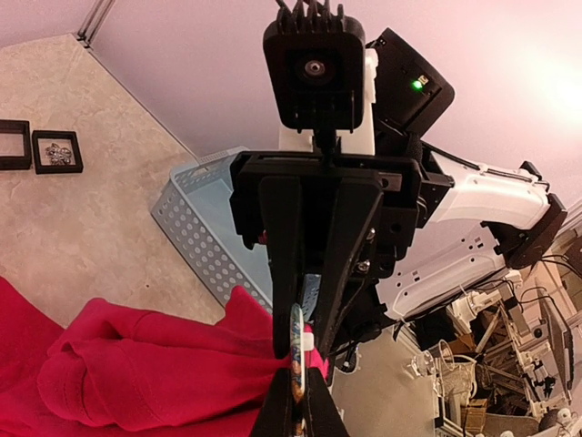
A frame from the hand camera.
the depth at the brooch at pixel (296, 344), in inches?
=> About 3.3 inches from the camera.
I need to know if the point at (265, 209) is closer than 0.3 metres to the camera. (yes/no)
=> Yes.
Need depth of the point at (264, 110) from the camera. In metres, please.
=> 0.568 metres, roughly.
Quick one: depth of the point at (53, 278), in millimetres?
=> The camera is 275 millimetres from the point at (53, 278).
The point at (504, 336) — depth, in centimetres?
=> 299.2 centimetres from the camera.
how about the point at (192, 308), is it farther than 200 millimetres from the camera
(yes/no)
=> Yes.
